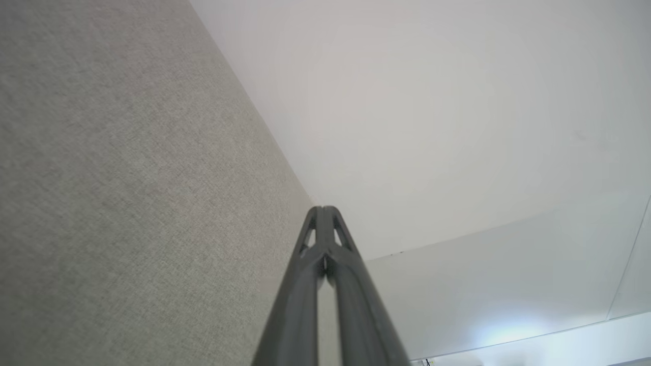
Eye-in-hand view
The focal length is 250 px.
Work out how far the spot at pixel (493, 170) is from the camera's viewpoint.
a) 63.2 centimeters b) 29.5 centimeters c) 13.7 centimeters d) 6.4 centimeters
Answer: a) 63.2 centimeters
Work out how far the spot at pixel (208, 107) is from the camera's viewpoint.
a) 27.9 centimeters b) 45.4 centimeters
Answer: a) 27.9 centimeters
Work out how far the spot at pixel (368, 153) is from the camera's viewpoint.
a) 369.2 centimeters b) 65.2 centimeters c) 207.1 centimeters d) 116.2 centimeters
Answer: b) 65.2 centimeters
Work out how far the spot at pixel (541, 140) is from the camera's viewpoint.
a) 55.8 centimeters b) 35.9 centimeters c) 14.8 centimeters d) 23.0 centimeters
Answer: a) 55.8 centimeters
